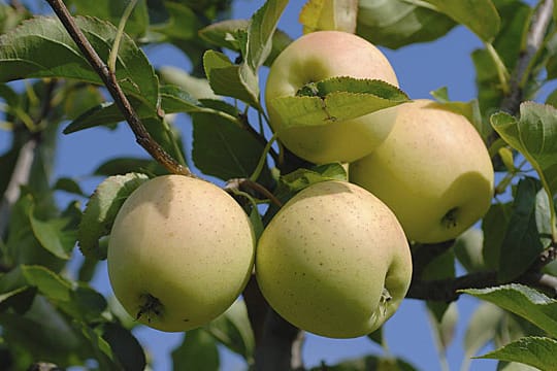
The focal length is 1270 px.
<question>Width across the apple at (x=334, y=261), please. In millimetres, please. Digits only.</question>
<answer>71</answer>
<question>Width of the thin twig at (x=253, y=187) please. In millimetres, please. Digits only.</question>
<answer>4</answer>
<question>I'm curious how long the apple cluster at (x=315, y=226) is. In millimetres, please. Digits only.</question>
<answer>182</answer>
<question>Looking at this picture, how long is the thin twig at (x=253, y=187) (millimetres)? Digits only.</question>
<answer>29</answer>
